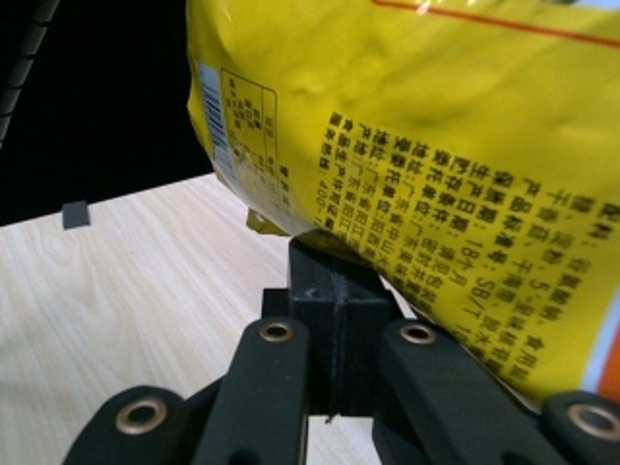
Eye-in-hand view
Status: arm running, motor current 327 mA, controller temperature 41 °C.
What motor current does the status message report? The reported motor current is 327 mA.
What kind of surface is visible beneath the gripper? It is a pale surface with a light wood-grain look.
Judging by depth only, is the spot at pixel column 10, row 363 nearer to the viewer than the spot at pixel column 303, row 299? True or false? False.
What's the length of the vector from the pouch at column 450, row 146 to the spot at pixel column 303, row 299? Around 1.4 inches.
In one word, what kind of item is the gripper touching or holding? Packet
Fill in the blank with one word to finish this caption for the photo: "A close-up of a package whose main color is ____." Yellow
